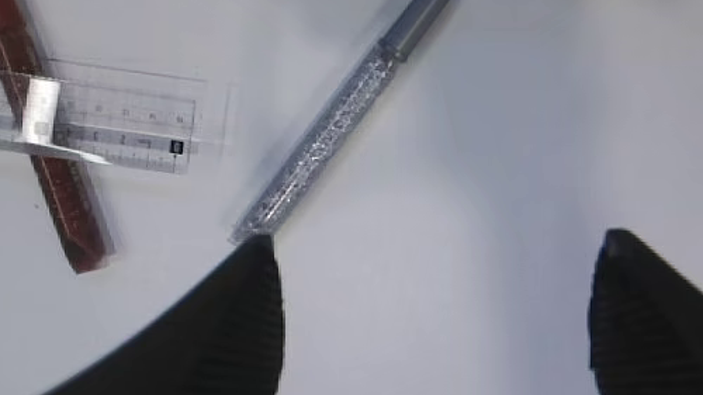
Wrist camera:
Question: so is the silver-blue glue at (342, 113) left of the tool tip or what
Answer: Yes.

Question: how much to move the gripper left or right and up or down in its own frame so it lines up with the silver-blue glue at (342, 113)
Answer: Left: 1.3 in, down: 1.6 in.

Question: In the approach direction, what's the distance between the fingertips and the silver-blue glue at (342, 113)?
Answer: 5.7 in.

